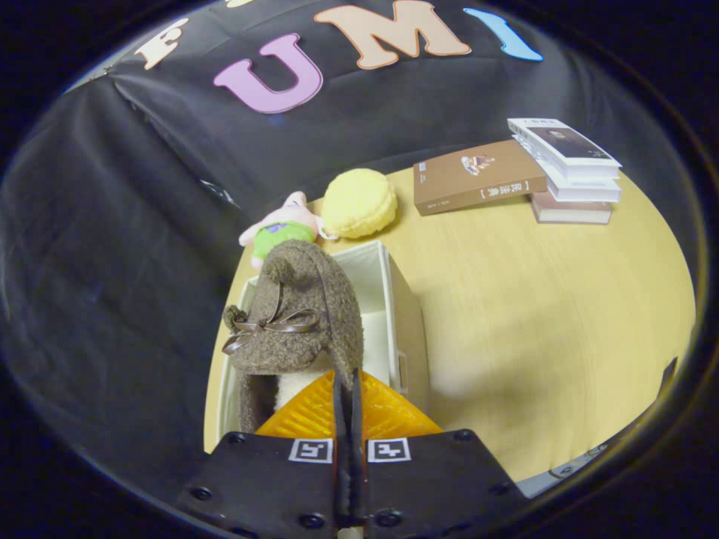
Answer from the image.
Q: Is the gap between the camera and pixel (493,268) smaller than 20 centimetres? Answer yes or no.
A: No
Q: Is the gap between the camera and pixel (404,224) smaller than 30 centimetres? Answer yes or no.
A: No
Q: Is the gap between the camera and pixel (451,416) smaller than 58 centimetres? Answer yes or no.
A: Yes
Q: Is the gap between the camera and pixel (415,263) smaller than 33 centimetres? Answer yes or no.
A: No
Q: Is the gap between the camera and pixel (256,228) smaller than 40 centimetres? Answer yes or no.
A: No
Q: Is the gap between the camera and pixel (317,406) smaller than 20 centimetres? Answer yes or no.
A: Yes
